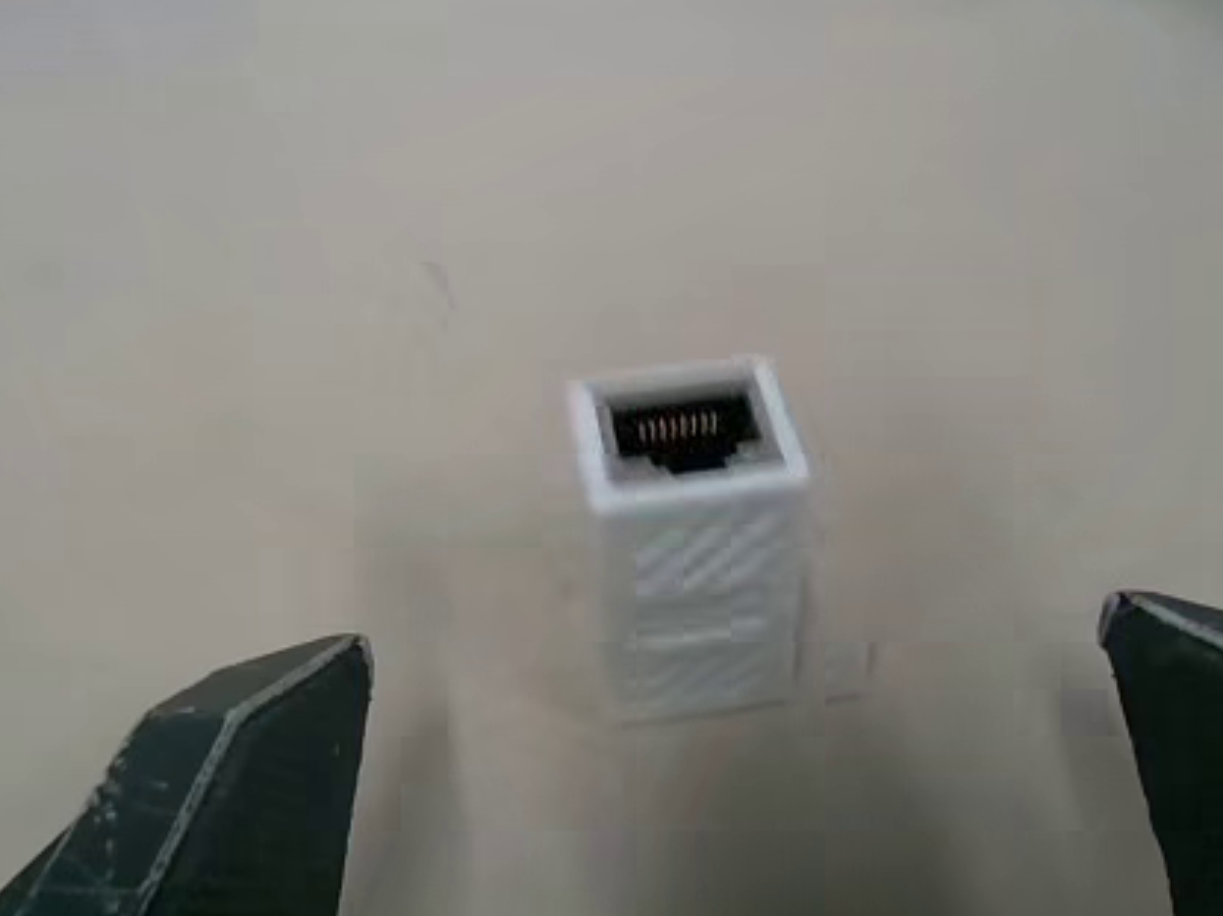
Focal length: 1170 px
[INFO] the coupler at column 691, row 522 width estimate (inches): 0.7
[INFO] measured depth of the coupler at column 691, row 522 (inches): 3.8
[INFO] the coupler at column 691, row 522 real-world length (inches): 1.3
